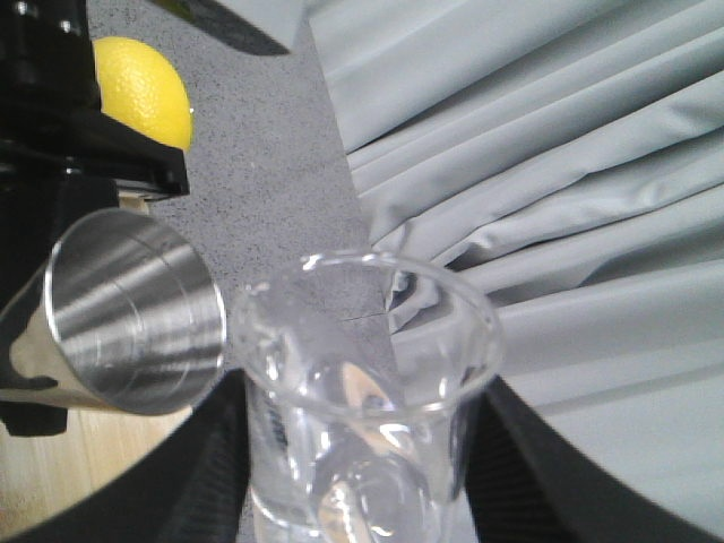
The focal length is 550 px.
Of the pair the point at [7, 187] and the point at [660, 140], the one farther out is the point at [660, 140].
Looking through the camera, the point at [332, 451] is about 0.095 m away.
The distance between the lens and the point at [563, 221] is 0.545 m.
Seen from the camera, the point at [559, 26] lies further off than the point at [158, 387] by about 0.456 m.
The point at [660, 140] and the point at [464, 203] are 0.194 m apart.
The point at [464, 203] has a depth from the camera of 0.610 m.
